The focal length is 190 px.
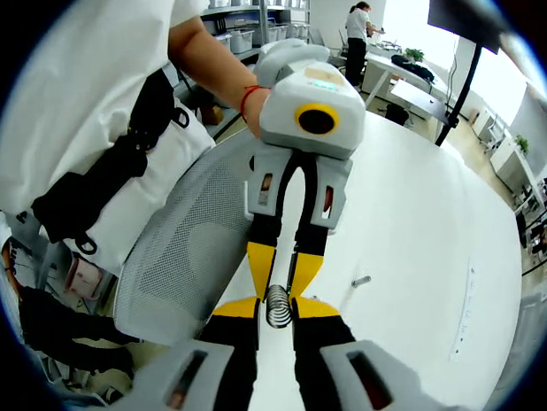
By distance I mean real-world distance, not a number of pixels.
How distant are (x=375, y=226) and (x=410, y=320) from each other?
227 mm

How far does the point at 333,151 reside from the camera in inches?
4.97

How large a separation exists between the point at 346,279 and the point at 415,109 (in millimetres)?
3059

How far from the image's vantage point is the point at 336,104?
0.082 meters

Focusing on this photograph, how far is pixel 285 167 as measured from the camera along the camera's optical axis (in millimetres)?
143

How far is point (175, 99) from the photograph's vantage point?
232 mm

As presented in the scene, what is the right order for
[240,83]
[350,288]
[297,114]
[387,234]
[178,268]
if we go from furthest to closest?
[387,234] > [350,288] > [178,268] > [240,83] > [297,114]

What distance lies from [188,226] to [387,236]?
1.311ft

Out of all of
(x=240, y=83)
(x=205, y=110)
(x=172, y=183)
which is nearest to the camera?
(x=240, y=83)

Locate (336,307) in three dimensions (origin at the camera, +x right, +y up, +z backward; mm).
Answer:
(114, -185, -287)

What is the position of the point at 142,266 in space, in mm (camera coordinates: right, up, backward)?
(-199, -90, -222)

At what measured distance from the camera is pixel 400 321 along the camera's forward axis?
252mm

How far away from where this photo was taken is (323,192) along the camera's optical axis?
141 millimetres

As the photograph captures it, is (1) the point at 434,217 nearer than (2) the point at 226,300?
No

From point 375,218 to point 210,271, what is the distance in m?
0.369

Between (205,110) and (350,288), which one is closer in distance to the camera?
(350,288)

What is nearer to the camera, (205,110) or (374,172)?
(374,172)

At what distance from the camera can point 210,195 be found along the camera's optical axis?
0.325 meters

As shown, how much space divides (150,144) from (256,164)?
0.458 feet

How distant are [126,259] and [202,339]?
244mm

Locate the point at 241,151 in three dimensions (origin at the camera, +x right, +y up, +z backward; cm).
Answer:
(-6.2, 10.2, -34.2)

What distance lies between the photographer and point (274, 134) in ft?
0.383

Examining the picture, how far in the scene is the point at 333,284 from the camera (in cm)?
31.1
